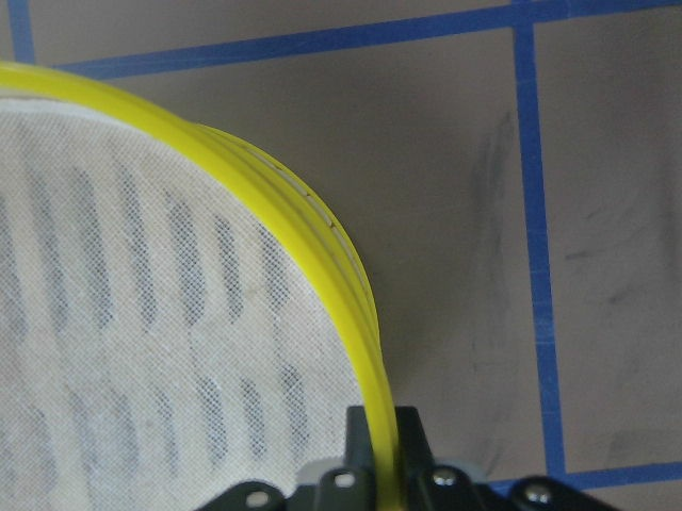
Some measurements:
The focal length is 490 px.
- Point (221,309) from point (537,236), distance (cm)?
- ~16.0cm.
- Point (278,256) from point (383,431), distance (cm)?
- ~6.1cm.
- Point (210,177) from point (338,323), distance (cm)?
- ~6.2cm.
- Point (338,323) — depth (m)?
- ~0.127m.
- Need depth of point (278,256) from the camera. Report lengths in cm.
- ~15.5cm.
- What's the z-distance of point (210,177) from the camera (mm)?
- ~151mm.
